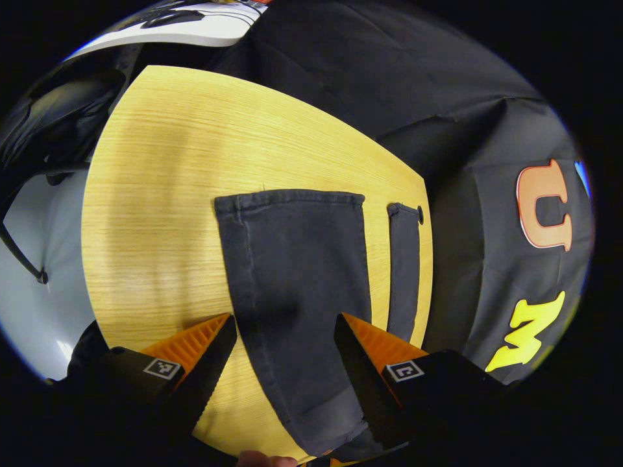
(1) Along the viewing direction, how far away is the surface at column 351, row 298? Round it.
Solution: 0.24 meters, roughly.
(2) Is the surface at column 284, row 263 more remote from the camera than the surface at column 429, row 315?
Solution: no
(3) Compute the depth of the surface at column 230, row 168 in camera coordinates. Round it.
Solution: Estimated at 0.15 meters.
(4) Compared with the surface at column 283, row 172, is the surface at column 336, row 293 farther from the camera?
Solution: yes
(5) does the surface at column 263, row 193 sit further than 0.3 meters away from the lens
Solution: no
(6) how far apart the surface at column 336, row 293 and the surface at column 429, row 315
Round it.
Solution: 0.66 meters
